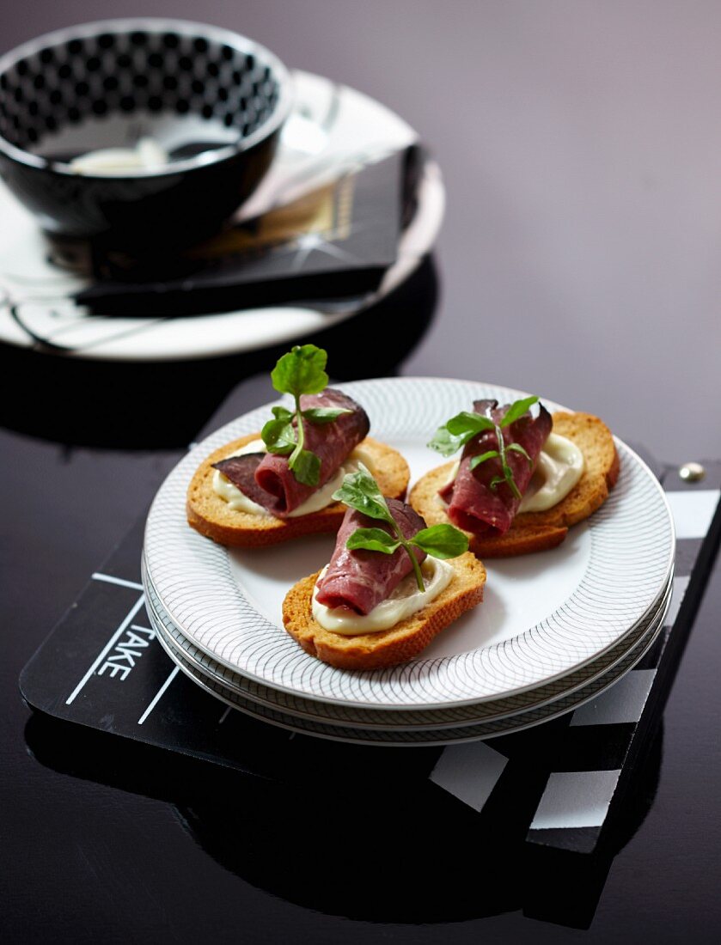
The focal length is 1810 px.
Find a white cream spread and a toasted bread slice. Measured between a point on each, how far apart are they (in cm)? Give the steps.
White cream spread: at (302, 509), depth ~ 58.8 cm
Toasted bread slice: at (268, 526), depth ~ 58.6 cm
Gap across the image ~ 1.2 cm
Depth gap = 58.8 - 58.6 = 0.2 cm
Straight-line distance = sqrt(gap across the image**2 + depth gap**2) = sqrt(1.2**2 + 0.2**2) = 1.2 cm
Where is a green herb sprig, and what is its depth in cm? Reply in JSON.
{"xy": [283, 426], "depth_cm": 59.5}
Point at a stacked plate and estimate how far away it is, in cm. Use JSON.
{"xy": [472, 661], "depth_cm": 53.7}
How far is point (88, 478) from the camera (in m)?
0.679
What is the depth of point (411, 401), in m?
0.651
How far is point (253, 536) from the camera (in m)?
0.586
